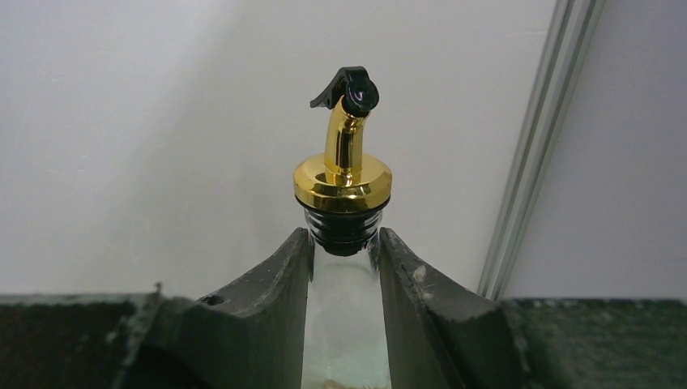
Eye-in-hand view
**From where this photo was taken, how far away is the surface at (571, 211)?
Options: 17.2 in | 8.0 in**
17.2 in

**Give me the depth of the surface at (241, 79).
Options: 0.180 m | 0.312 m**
0.312 m

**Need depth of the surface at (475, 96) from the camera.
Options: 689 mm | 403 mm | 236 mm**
403 mm

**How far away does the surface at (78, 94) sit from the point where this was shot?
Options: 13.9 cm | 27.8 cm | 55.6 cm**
27.8 cm

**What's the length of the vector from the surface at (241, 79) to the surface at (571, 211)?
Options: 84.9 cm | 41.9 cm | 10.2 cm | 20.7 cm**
41.9 cm

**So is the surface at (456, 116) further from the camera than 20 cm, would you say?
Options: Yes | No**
Yes

